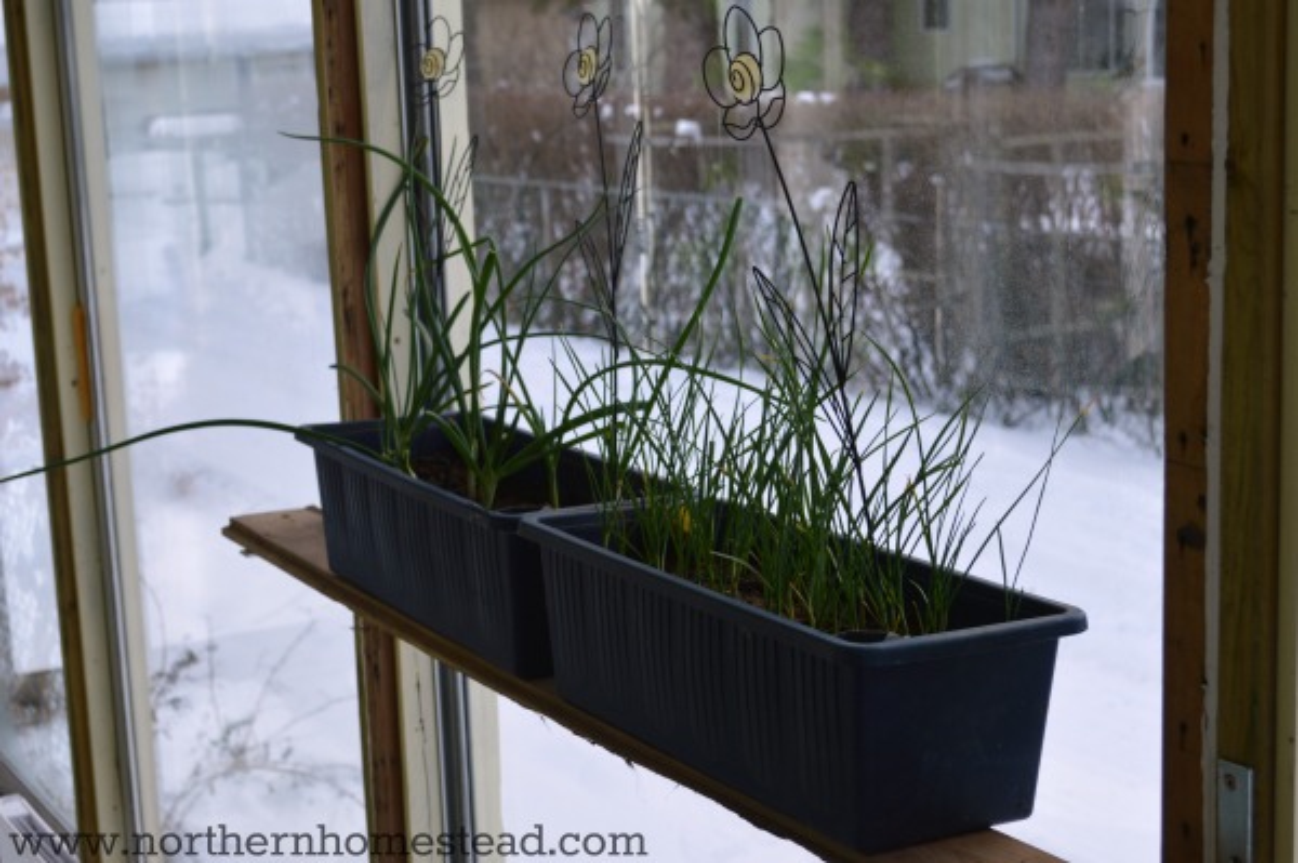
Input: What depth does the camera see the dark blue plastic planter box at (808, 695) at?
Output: Estimated at 184.8 centimetres.
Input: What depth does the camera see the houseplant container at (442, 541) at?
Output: Estimated at 227.1 centimetres.
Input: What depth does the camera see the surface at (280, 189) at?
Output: Estimated at 302.7 centimetres.
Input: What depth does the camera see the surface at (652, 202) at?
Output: Estimated at 236.1 centimetres.
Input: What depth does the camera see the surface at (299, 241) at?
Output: Estimated at 300.3 centimetres.
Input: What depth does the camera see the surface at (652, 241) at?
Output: Estimated at 236.8 centimetres.
